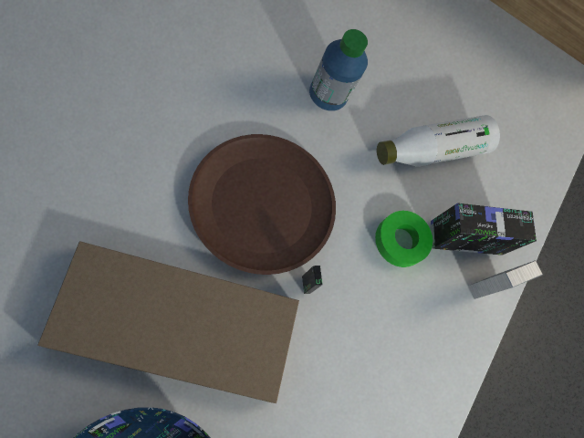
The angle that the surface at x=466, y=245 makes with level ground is 90°.
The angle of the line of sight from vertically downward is 22°.
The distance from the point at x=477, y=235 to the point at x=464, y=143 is 13.3 centimetres.
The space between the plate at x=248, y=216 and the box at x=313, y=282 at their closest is 1.0 centimetres.
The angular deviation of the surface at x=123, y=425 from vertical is 43°.
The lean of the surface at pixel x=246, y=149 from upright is 66°.
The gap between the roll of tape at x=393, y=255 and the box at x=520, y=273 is 6.8 centimetres.
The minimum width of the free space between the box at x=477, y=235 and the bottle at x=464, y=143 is 7.0 centimetres.
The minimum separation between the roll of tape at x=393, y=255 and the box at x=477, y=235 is 0.8 centimetres.
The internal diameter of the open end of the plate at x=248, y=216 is 17.0 centimetres.
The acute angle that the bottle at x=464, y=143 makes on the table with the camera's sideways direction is 16°.
